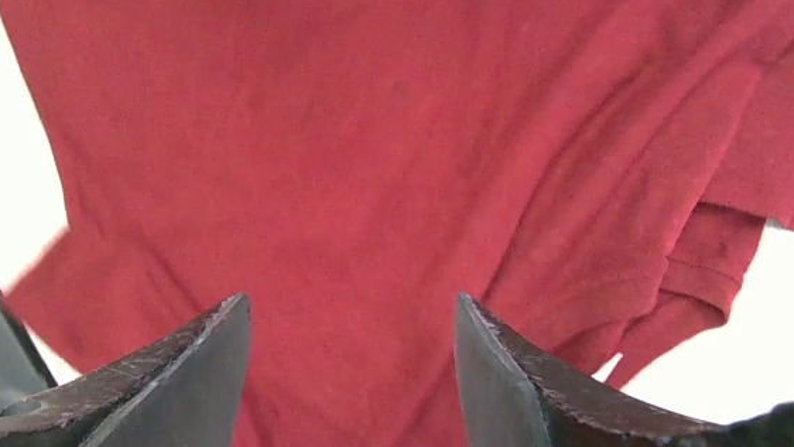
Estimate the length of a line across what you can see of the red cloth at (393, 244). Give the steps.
Real size ≈ 38.3 cm
Endpoints: (55, 244), (756, 244)
Size in pixels = 756 - 55 = 701 px
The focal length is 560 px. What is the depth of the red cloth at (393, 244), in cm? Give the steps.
Depth = focal length × real size / size in pixels = 560 × 38.3 / 701 = 30.6 cm
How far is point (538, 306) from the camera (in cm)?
30.4
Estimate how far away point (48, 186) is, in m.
0.289
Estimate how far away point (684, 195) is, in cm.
30.4
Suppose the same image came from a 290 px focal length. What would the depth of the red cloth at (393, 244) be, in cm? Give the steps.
Depth = focal length × real size / size in pixels = 290 × 38.3 / 701 = 15.8 cm
